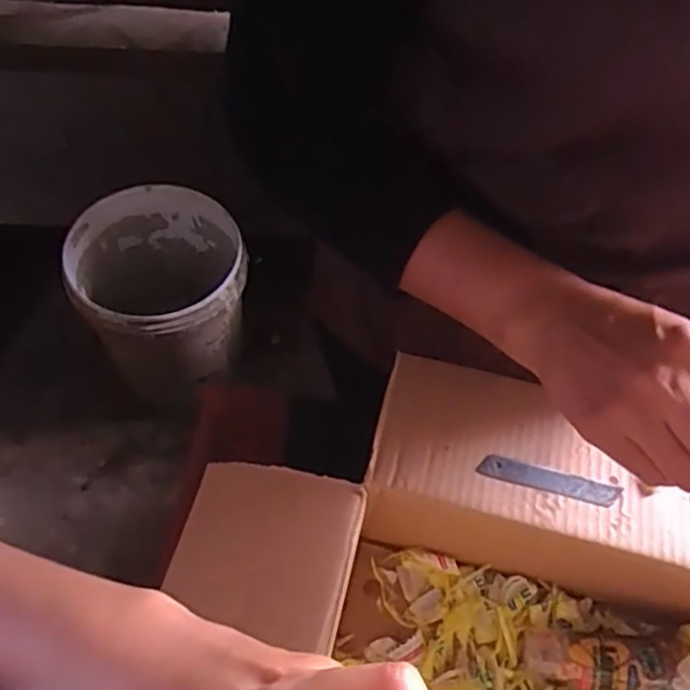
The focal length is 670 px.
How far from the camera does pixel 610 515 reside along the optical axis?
476 mm

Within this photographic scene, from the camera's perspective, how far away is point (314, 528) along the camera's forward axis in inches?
18.31

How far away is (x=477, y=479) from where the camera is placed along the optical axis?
483 mm

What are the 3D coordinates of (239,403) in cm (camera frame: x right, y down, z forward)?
(-10.7, 6.0, 68.2)

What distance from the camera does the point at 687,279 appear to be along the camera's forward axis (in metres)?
0.388

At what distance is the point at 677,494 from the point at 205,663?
1.286ft

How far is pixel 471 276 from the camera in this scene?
38.7 cm

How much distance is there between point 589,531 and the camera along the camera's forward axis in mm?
468

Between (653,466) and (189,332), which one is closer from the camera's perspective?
(653,466)

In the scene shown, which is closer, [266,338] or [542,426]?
[542,426]

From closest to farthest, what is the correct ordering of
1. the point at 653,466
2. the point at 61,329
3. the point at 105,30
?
the point at 653,466
the point at 61,329
the point at 105,30

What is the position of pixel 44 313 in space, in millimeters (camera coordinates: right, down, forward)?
(-607, -63, 1353)

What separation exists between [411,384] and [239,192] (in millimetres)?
1118

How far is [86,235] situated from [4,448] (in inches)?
18.02

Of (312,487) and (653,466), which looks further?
(312,487)

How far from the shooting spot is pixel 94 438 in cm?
131.9

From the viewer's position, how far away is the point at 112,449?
1.318 m

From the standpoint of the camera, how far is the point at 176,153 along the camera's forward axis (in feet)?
4.811

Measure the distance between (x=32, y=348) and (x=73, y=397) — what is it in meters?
0.131

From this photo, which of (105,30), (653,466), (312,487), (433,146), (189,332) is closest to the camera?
(653,466)

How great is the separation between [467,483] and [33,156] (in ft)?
4.757

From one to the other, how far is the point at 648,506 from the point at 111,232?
105.0cm

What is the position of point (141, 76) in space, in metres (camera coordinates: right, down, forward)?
(-0.311, -0.411, 1.025)
